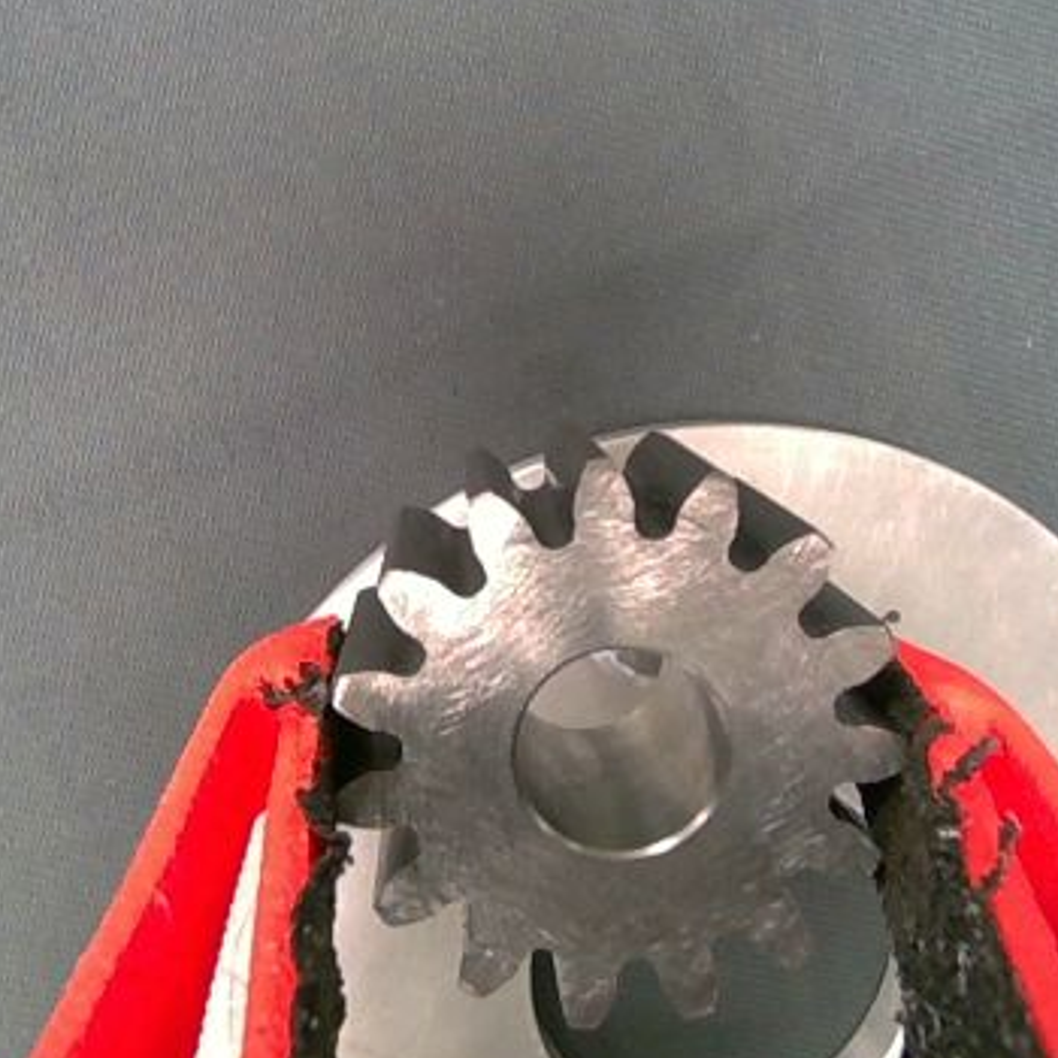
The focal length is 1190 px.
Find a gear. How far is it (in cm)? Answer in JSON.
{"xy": [678, 717], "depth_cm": 9.1}
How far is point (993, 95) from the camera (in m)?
0.158
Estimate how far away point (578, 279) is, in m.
0.154
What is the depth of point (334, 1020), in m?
0.069
